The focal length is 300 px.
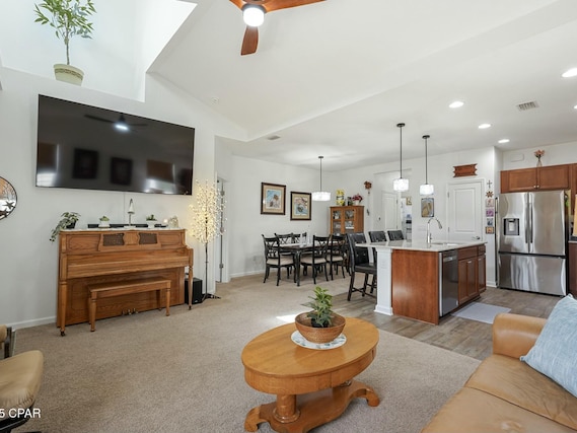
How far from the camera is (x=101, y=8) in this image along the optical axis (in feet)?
14.3

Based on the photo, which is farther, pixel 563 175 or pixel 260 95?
pixel 563 175

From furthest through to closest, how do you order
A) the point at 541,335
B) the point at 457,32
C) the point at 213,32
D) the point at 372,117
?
the point at 372,117 → the point at 213,32 → the point at 457,32 → the point at 541,335

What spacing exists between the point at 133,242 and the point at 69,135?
4.98ft

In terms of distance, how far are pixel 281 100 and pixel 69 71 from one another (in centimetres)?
273

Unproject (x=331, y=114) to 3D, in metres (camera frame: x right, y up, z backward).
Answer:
(0.60, 1.43, -4.13)

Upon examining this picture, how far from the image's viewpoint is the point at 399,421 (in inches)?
72.1

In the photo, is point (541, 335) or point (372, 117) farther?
point (372, 117)

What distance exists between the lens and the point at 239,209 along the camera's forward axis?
675 centimetres

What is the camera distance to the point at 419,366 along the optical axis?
8.25 feet

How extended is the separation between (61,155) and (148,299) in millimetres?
2129

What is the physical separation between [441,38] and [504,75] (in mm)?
856

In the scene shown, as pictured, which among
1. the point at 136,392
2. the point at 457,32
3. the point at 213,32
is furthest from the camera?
the point at 213,32

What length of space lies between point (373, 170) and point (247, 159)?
3350mm

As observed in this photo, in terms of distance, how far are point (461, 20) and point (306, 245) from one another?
4.44 metres

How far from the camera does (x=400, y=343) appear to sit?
302cm

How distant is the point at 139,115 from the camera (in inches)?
171

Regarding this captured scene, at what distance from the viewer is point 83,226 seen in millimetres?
3879

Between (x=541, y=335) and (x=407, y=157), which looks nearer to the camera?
(x=541, y=335)

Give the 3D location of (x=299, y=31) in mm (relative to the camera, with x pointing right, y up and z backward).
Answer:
(114, 1859, -2975)

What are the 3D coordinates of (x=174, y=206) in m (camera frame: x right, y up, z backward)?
(-1.78, 0.16, -4.68)

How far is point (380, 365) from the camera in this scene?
254 centimetres

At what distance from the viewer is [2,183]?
340cm
